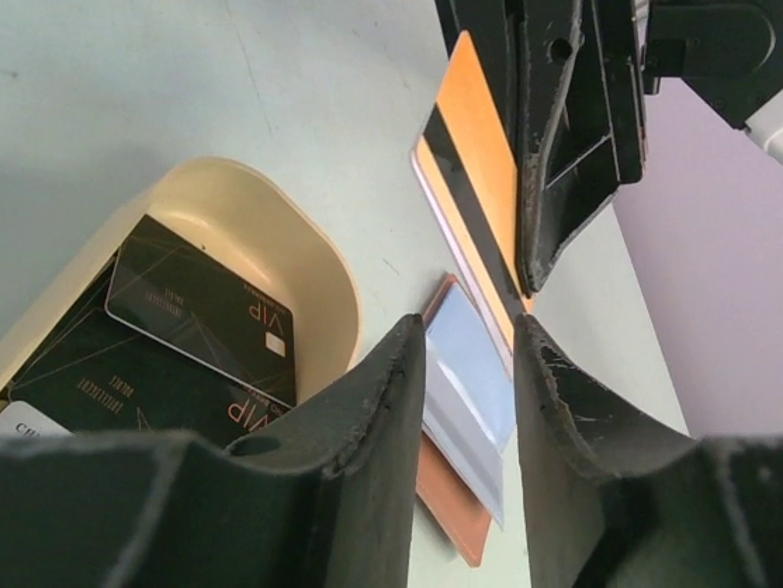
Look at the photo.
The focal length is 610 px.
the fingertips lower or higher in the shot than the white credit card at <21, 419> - Higher.
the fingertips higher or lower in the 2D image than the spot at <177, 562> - Higher.
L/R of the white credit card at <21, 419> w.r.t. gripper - Left.
